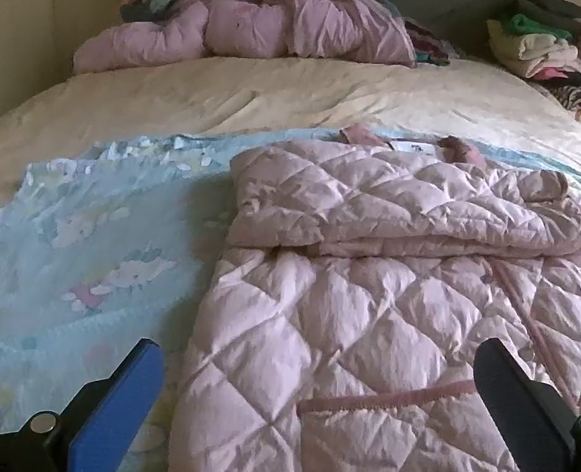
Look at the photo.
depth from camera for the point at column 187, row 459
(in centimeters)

20.2 cm

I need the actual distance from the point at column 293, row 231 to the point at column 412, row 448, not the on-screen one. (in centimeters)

22.4 cm

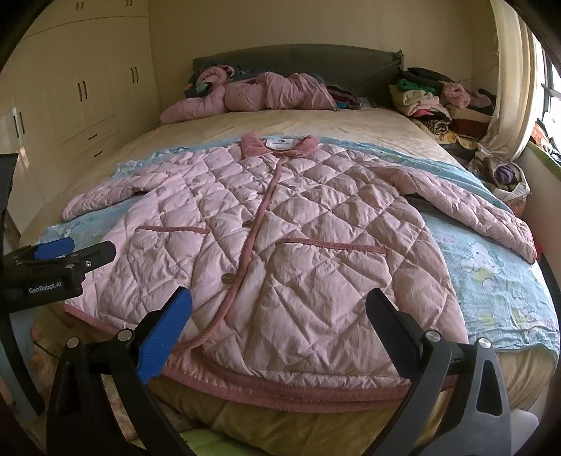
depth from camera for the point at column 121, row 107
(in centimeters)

169.0 cm

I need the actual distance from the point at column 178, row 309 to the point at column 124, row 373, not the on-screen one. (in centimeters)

5.0 cm

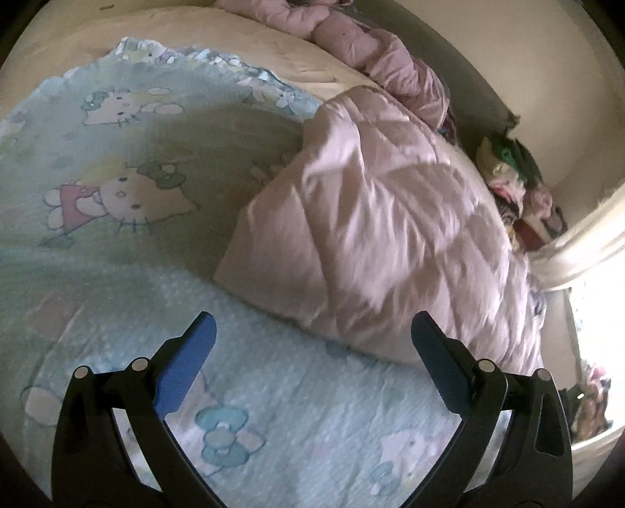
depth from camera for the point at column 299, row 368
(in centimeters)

14.3 cm

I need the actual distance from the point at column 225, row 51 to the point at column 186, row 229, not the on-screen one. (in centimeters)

51.0 cm

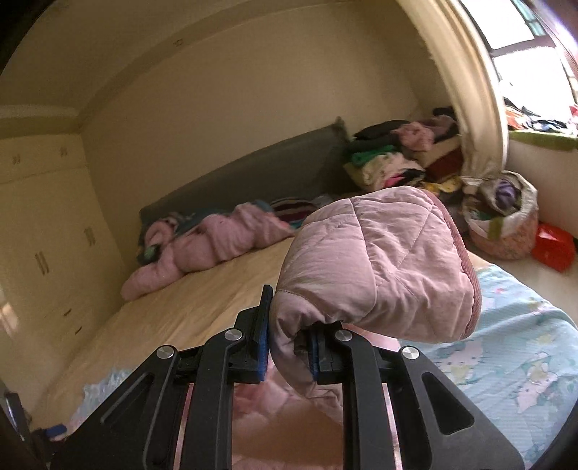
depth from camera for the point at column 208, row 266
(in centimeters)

134.8 cm

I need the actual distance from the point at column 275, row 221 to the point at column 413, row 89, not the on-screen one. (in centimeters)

212.6 cm

